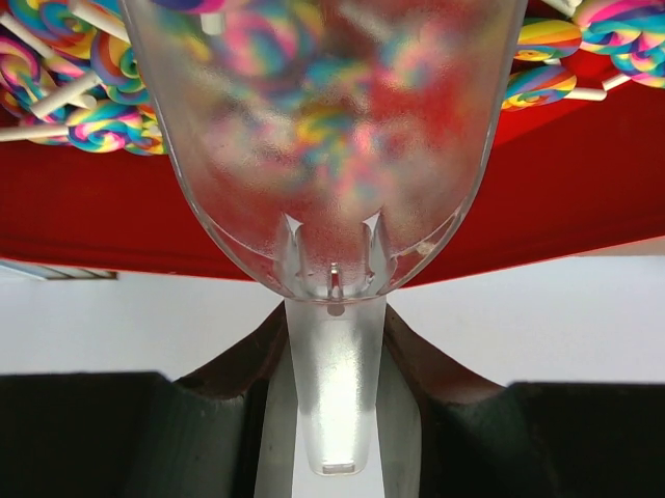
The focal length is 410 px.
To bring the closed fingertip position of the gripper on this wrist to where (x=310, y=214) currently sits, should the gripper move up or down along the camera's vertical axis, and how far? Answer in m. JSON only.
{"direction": "up", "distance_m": 0.027}

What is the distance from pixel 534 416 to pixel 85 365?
20.00 inches

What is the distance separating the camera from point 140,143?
0.15 metres

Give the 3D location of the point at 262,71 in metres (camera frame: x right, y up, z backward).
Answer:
(-0.013, 0.032, -0.069)

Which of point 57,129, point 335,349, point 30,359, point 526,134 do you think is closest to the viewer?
point 335,349

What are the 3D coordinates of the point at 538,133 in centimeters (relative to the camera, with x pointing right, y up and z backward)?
(8.5, 5.2, -17.3)

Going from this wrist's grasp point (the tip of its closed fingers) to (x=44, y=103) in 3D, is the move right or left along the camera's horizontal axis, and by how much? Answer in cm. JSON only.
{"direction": "left", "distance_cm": 8.7}

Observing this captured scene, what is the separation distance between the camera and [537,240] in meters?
0.17

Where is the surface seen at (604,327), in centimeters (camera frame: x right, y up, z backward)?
(33.3, -9.1, -51.1)

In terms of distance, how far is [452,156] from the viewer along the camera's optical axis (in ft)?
0.27

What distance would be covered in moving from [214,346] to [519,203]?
370mm

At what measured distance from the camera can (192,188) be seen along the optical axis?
8.2 cm

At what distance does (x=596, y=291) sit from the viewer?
0.52m

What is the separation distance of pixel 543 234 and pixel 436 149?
0.11 meters

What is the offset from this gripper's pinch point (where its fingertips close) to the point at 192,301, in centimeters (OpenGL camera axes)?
(-16.6, -3.4, -31.0)

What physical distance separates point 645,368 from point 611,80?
505 mm

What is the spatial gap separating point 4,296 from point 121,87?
453mm

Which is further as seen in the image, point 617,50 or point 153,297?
point 153,297

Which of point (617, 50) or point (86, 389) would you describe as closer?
point (86, 389)

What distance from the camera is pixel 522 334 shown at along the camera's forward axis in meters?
0.49

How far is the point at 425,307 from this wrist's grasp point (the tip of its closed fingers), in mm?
355

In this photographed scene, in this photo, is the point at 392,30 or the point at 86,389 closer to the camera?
the point at 86,389

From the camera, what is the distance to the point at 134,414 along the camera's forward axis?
3.3 centimetres

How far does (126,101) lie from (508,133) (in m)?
0.15

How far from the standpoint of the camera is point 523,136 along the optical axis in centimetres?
17.9

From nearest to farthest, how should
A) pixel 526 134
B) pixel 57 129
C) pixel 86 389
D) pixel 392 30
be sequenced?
pixel 86 389 < pixel 392 30 < pixel 57 129 < pixel 526 134

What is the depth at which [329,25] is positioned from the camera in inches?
2.55
